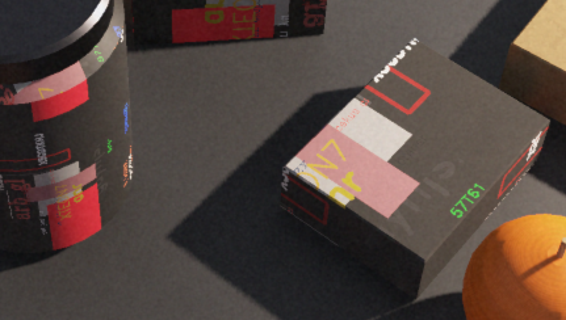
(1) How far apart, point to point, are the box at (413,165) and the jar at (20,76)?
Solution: ~168 mm
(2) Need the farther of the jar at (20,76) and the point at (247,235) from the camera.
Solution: the point at (247,235)
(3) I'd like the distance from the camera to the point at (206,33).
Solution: ~617 mm
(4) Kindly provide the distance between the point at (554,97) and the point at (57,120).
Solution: ~226 mm
